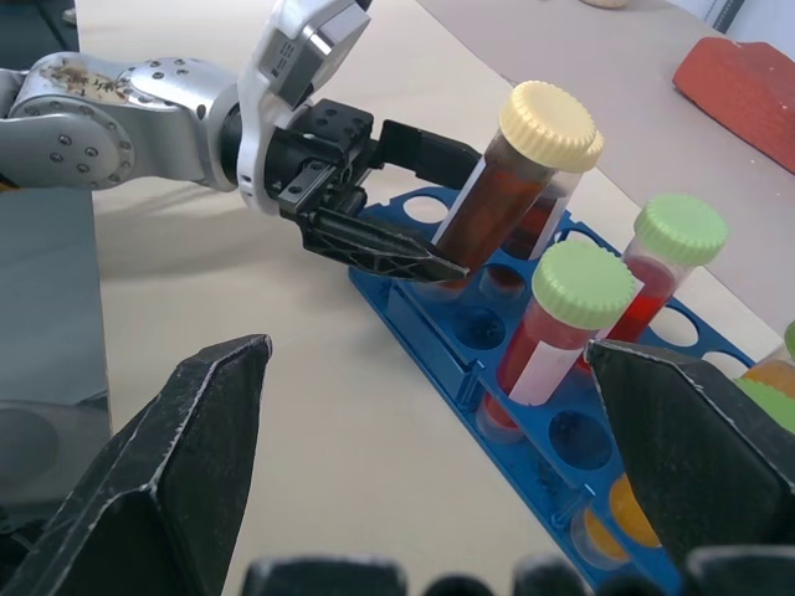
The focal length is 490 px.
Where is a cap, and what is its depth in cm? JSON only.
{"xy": [584, 284], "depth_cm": 16.6}
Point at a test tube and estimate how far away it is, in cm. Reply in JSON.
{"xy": [544, 135], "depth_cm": 18.6}
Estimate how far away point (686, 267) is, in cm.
19.4
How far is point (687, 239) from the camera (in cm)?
19.1
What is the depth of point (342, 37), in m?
0.195
